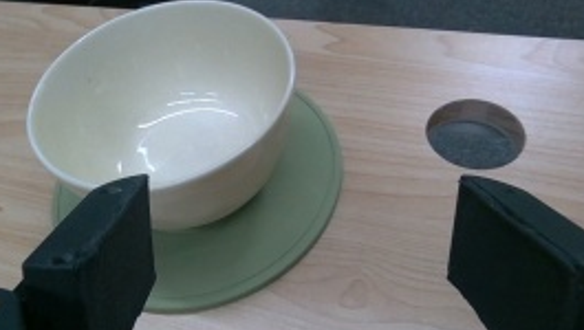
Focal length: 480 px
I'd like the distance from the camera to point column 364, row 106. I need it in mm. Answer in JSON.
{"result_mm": 282}

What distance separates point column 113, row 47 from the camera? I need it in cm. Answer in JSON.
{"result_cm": 24.5}

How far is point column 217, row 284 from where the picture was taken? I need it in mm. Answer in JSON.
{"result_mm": 218}

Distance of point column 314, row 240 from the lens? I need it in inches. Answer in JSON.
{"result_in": 9.0}

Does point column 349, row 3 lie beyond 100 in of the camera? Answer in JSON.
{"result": false}

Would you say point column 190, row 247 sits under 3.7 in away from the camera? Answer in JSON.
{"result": false}

